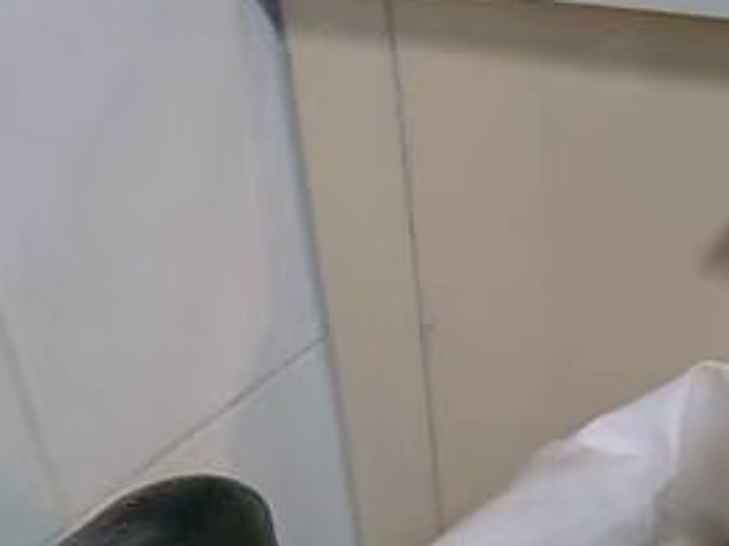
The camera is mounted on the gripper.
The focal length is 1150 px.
| the spot at (x=63, y=378) camera depth (inches) | 17.8 |
| the spot at (x=63, y=378) → the spot at (x=612, y=91) length (inches) | 9.1 |
| closer: the spot at (x=665, y=105) or the spot at (x=440, y=237) | spot at (x=665, y=105) |
| the spot at (x=4, y=139) distance to camera (inches) | 16.2 |
| the spot at (x=612, y=91) distance from viewpoint (inches) | 16.4 |
| the spot at (x=381, y=479) camera range (inches) | 23.4 |
| distance between the spot at (x=665, y=105) and the spot at (x=4, y=139) (inches) | 8.9 |
